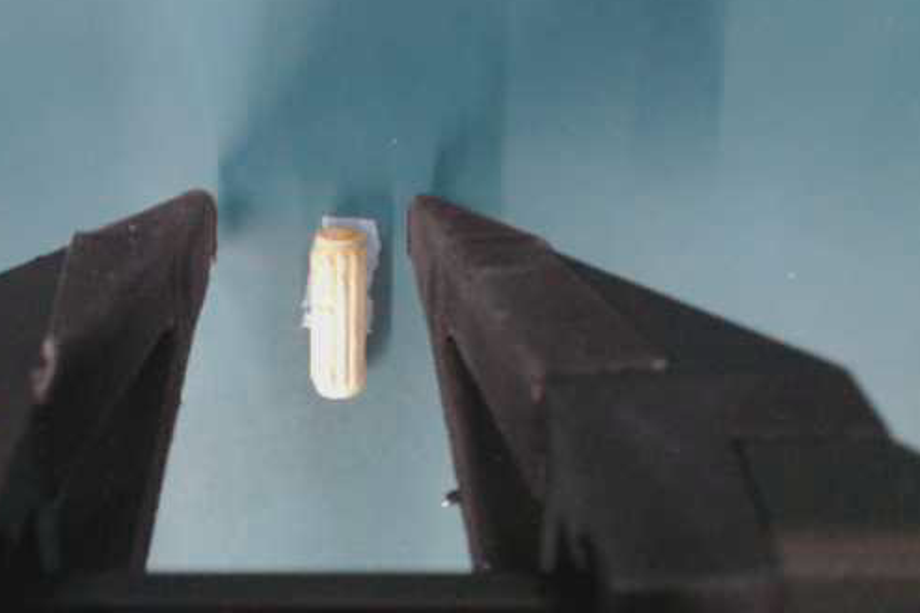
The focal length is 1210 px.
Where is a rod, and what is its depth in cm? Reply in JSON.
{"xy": [338, 312], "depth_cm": 17.9}
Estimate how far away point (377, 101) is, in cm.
17.5
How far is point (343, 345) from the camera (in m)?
0.18
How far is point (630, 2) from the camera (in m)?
0.17
